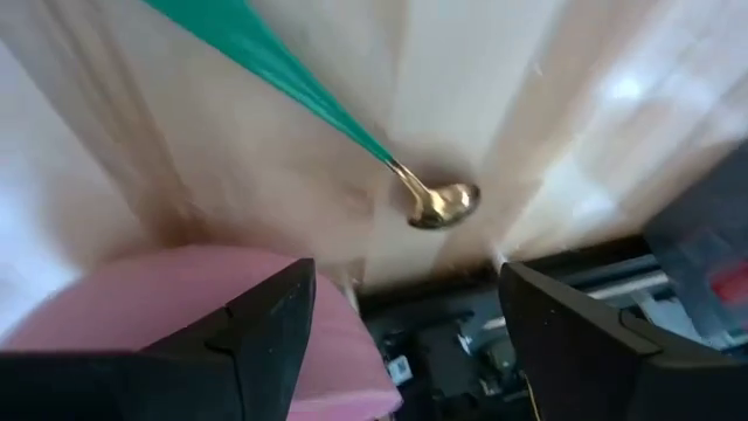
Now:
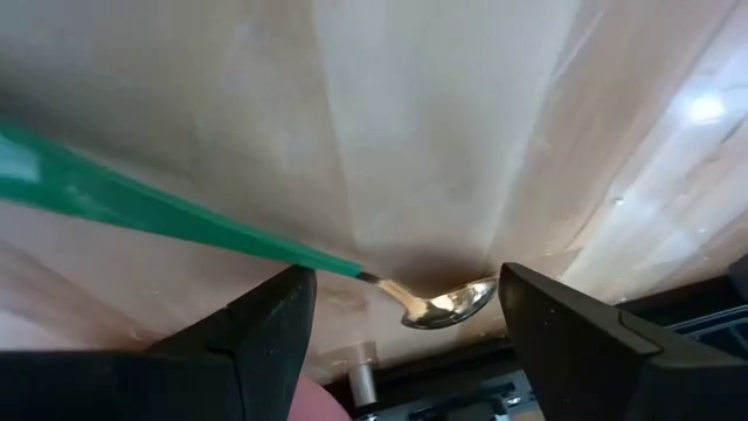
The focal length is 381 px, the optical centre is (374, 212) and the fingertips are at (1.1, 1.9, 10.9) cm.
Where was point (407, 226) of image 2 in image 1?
[430, 125]
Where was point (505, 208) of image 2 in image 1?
[501, 125]
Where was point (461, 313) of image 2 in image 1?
[446, 219]
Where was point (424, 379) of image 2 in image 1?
[396, 301]
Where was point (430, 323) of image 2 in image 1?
[426, 221]
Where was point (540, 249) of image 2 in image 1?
[515, 174]
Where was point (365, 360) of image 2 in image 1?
[350, 283]
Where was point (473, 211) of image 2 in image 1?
[479, 121]
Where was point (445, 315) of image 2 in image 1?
[436, 217]
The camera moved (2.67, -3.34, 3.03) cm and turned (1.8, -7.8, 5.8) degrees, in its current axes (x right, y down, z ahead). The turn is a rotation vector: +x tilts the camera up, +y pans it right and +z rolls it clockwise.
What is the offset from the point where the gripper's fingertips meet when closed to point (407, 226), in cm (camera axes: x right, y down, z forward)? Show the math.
Same point in image 1: (430, 125)
Lens distortion: small
Without the rotation = (430, 125) rotated by (-1.8, 7.8, -5.8) degrees = (475, 127)
Shift in y = 127 - 226 = -99 px
Pixels from centre = 127 - 212 = -85 px
Depth = (focal length × move down - pixels from centre × move ahead) / shift = (381 × (-3.34) - (-85) × 3.03) / (-99) = (-1272.54 - (-257.55)) / (-99) = -1014.99 / (-99) = 10.3 cm
Right of the camera = (x - centre x) × depth / focal length = (407 - 374) × 10.3 / 381 = 0.9 cm
Down from the camera = (y - centre y) × depth / focal length = (226 - 212) × 10.3 / 381 = 0.4 cm
From the fingertips = (right, down, depth) - fingertips = (0.9, 0.4, 10.3) - (1.1, 1.9, 10.9) = (-0.2, -1.5, -0.6) cm
Between the fingers? maybe
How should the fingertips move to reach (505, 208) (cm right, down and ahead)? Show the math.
Same point in image 1: (501, 125)
Lens distortion: small
Without the rotation = (501, 125) rotated by (-1.8, 7.8, -5.8) degrees = (551, 117)
Shift in y = 117 - 208 = -91 px
Pixels from centre = 117 - 212 = -95 px
Depth = (focal length × move down - pixels from centre × move ahead) / shift = (381 × (-3.34) - (-95) × 3.03) / (-91) = (-1272.54 - (-287.85)) / (-91) = -984.69 / (-91) = 10.8 cm
Right of the camera = (x - centre x) × depth / focal length = (505 - 374) × 10.8 / 381 = 3.7 cm
Down from the camera = (y - centre y) × depth / focal length = (208 - 212) × 10.8 / 381 = -0.1 cm
From the fingertips = (right, down, depth) - fingertips = (3.7, -0.1, 10.8) - (1.1, 1.9, 10.9) = (2.6, -2.0, -0.1) cm
Between the fingers? no
